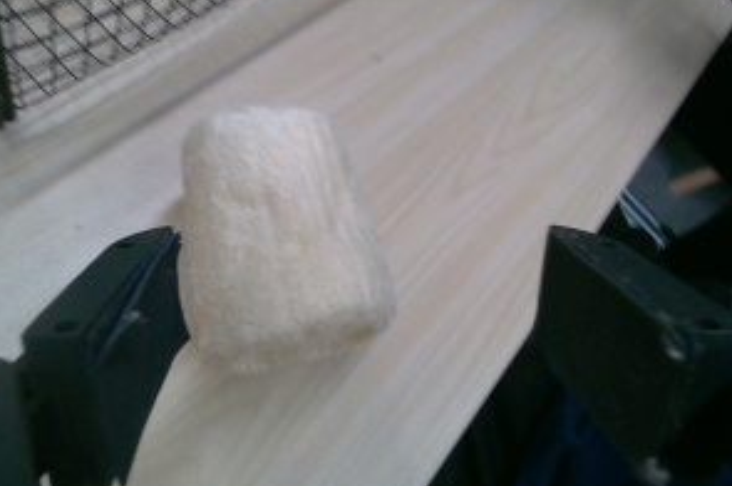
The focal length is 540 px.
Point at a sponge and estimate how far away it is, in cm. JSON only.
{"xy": [286, 293], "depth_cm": 14.9}
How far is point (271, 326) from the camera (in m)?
0.148
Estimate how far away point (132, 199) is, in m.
0.207
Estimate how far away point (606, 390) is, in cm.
7.9
